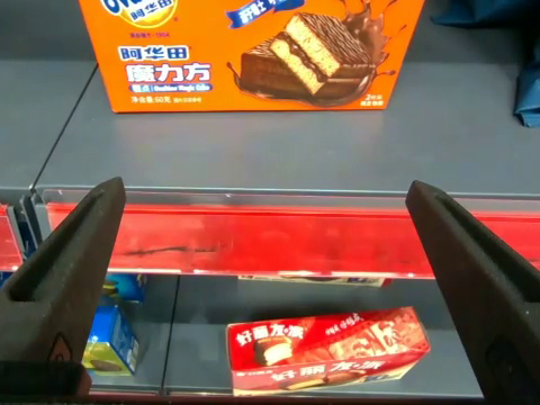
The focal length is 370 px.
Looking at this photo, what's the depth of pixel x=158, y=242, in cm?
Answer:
~19.5 cm
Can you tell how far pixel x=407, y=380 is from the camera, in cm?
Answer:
~52.3 cm
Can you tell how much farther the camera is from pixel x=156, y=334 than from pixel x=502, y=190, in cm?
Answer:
~33.1 cm
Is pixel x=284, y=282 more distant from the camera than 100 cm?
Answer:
no
